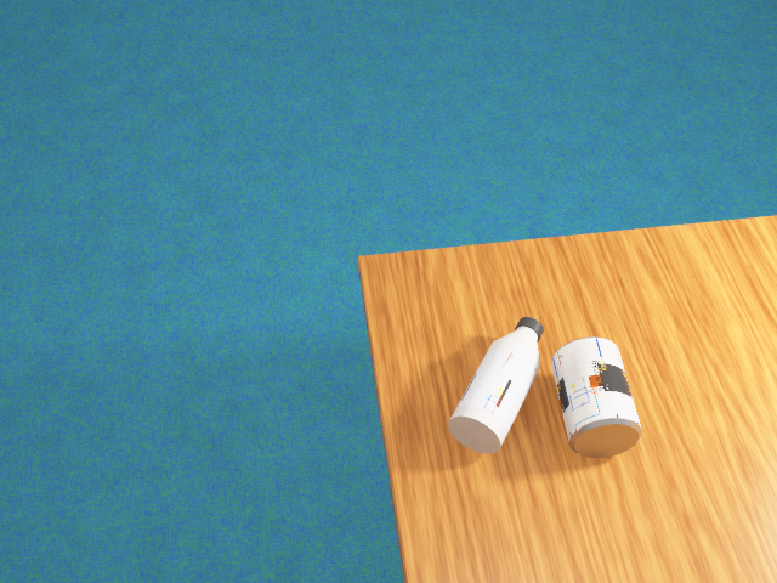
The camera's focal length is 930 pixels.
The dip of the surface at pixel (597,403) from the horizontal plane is 16°.
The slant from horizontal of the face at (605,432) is 90°.
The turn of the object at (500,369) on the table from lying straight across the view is 63°.
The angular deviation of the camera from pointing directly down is 40°.
